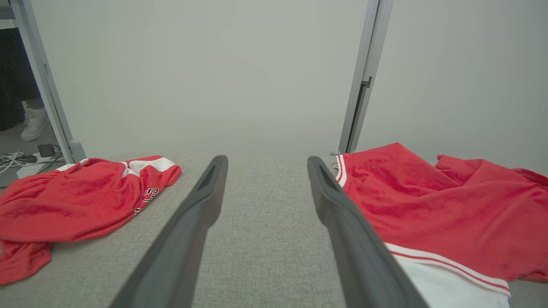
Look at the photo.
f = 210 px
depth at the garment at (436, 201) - 0.28 meters
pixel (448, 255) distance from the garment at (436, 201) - 0.08 meters
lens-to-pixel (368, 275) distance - 0.05 meters
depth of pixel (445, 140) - 0.73 meters
